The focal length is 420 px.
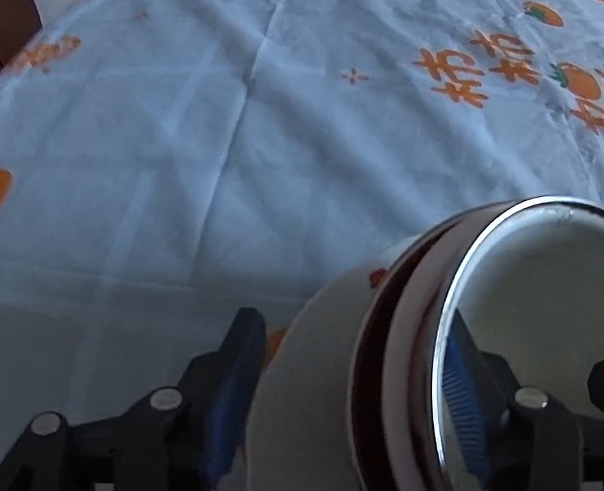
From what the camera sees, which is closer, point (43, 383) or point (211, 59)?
point (43, 383)

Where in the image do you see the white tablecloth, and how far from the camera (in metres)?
[233,127], 0.266 metres

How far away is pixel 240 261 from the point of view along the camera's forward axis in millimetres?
211

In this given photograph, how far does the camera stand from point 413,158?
247 mm

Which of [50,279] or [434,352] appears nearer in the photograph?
[434,352]

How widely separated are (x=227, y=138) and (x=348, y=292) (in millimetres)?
154

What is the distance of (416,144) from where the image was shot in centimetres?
25.3

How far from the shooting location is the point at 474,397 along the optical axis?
0.250ft

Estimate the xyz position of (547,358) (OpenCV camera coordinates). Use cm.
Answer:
(8.2, 4.0, 12.2)

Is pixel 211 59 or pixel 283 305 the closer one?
pixel 283 305

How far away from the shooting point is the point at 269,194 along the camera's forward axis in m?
0.234

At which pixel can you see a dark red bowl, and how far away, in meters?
[365,402], 0.087 meters

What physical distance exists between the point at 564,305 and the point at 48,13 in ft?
8.627

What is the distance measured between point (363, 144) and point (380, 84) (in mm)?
68

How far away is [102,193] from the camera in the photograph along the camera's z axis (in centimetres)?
23.9

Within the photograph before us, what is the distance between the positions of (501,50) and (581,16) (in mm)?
214

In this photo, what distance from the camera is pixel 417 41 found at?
32.4cm

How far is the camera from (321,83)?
0.951 ft

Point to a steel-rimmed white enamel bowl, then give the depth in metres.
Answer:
(584, 292), 0.111 metres

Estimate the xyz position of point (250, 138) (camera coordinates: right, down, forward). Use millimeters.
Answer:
(-33, -68, 260)
